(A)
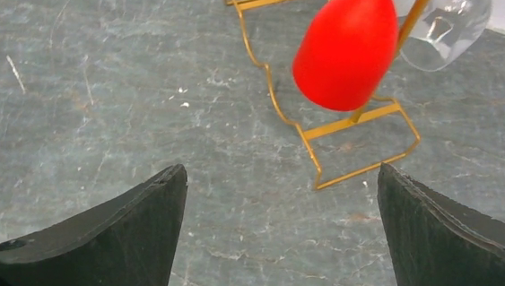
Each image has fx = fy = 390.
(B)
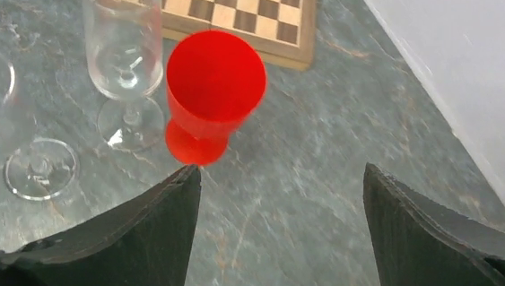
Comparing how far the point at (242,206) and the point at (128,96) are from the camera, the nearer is the point at (128,96).
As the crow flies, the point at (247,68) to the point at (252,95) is 0.025 m.
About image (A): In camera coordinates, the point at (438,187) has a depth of 0.518 m.
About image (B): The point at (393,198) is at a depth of 0.107 m.
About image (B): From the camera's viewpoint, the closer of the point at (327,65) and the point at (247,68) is the point at (247,68).
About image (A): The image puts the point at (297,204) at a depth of 0.493 m.
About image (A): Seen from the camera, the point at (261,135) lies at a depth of 0.532 m.
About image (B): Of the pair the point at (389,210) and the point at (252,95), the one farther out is the point at (252,95).
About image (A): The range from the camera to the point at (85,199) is 0.477 m.
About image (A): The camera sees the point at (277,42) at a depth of 0.607 m.
